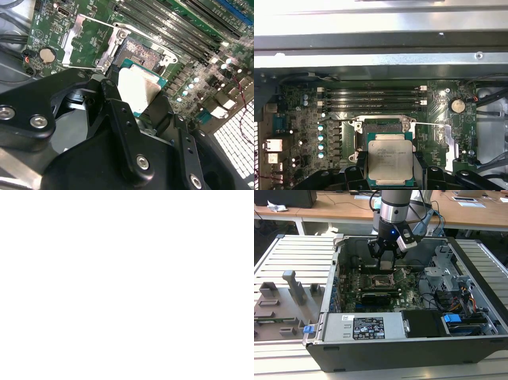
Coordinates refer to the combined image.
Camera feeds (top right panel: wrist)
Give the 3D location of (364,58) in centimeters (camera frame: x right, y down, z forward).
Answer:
(-0.9, -2.2, 9.1)

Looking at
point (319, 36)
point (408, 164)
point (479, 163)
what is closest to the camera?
point (319, 36)

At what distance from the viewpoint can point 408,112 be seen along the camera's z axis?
238 millimetres

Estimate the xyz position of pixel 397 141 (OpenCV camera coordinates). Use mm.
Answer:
(17, 43, 153)

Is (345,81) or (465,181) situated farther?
(345,81)

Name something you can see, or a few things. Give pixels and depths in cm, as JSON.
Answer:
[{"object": "cpu", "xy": [390, 160], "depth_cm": 15.0}]

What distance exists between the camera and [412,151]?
0.15 metres

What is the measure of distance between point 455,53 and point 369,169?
0.13 m

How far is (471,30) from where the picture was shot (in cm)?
8.7

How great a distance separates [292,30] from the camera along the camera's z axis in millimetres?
90

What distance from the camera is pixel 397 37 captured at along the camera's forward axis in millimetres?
89

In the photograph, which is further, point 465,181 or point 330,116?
point 330,116

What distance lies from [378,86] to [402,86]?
36mm

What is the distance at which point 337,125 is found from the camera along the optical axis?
0.23m

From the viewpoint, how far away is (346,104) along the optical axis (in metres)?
0.24

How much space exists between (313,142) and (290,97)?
79mm

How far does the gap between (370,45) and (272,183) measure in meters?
0.26

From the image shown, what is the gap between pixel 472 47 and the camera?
8.9 centimetres
